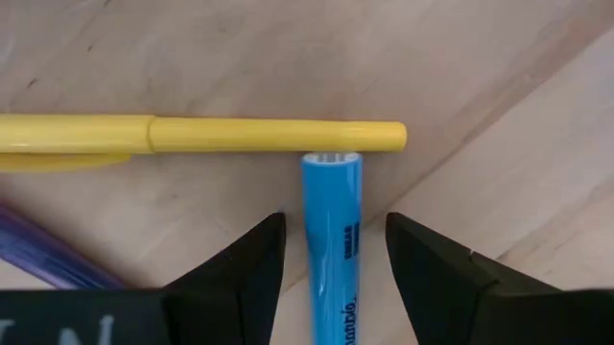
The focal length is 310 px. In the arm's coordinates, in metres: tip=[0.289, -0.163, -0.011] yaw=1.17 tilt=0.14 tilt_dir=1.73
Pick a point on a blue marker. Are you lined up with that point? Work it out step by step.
Blue marker: at (332, 239)
Spot straight below the gripper: (338, 229)
Gap right in the image ≈ -0.005 m
Gap up in the image ≈ 0.005 m (measured in the arm's xy plane; from this camera angle, the point appears below the landing spot)
Image right, in the arm's axes = (cos(yaw), sin(yaw)) = (cos(1.17), sin(1.17)) = (0.390, 0.921)
Image up, in the arm's axes = (-sin(yaw), cos(yaw)) = (-0.921, 0.390)
Move = gap right × image right + gap up × image up = -0.005 × (0.390, 0.921) + 0.005 × (-0.921, 0.390) = (-0.007, -0.003) m
Goal = tip + move = (0.289, -0.163) + (-0.007, -0.003) = (0.282, -0.166) m
Length of the move = √((-0.007)² + (-0.003)²) = 0.008 m
Lined up (within 0.02 m)? 0.008 < 0.02, so yes
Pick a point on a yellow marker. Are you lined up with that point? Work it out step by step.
Yellow marker: at (200, 136)
Spot straight below the gripper: (338, 229)
Gap right in the image ≈ -0.043 m
Gap up in the image ≈ 0.034 m
Image right, in the arm's axes = (cos(yaw), sin(yaw)) = (cos(1.17), sin(1.17)) = (0.390, 0.921)
Image up, in the arm's axes = (-sin(yaw), cos(yaw)) = (-0.921, 0.390)
Move = gap right × image right + gap up × image up = -0.043 × (0.390, 0.921) + 0.034 × (-0.921, 0.390) = (-0.048, -0.026) m
Goal = tip + move = (0.289, -0.163) + (-0.048, -0.026) = (0.241, -0.189) m
Length of the move = √((-0.048)² + (-0.026)²) = 0.055 m
Lined up (within 0.02 m)? 0.055 ≥ 0.02, so no
